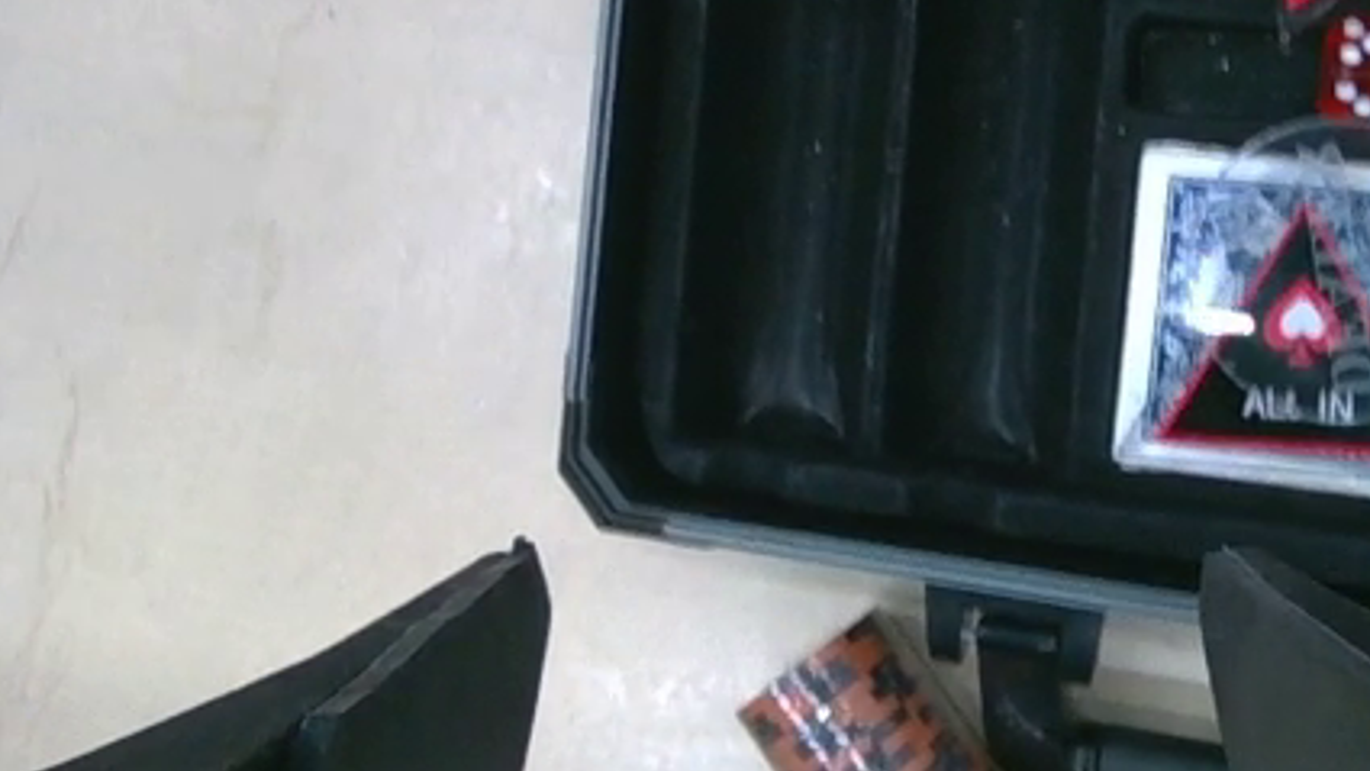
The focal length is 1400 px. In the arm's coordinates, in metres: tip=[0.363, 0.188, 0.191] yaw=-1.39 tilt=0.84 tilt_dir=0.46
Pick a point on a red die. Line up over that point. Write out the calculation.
Red die: pixel (1368, 75)
Going straight down, the gripper lands at: (1092, 439)
Gap right in the picture ≈ 0.057 m
Gap up in the picture ≈ 0.073 m
Picture right, in the arm's axes = (cos(yaw), sin(yaw)) = (cos(-1.39), sin(-1.39)) = (0.180, -0.984)
Picture up, in the arm's axes = (-sin(yaw), cos(yaw)) = (0.984, 0.180)
Move = gap right × picture right + gap up × picture up = 0.057 × (0.180, -0.984) + 0.073 × (0.984, 0.180) = (0.082, -0.043) m
Goal = tip + move = (0.363, 0.188) + (0.082, -0.043) = (0.445, 0.145) m
Length of the move = √(0.082² + (-0.043)²) = 0.093 m
Lined up before the move (within 0.02 m)? 0.093 ≥ 0.02, so no
